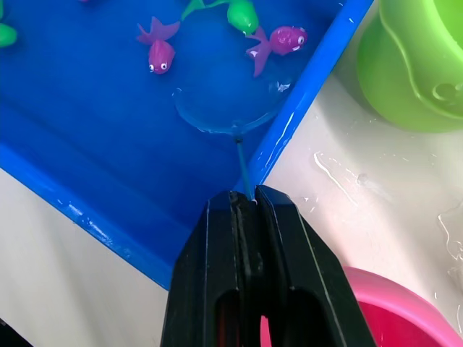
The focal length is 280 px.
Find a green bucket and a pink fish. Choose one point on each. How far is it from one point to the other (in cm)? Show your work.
Green bucket: pixel (410, 48), depth ≈ 11.6 cm
Pink fish: pixel (161, 53), depth ≈ 18.6 cm
Gap in the image plane ≈ 12.3 cm
Depth gap = 18.6 − 11.6 = 7.0 cm
Straight-line distance = √(gap in the image plane² + depth gap²) = √(12.3² + 7.0²) = 14.2 cm
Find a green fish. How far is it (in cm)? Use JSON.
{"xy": [241, 14], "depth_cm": 17.7}
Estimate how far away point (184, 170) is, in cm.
18.7
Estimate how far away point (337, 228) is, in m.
0.187
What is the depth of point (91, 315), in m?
0.211
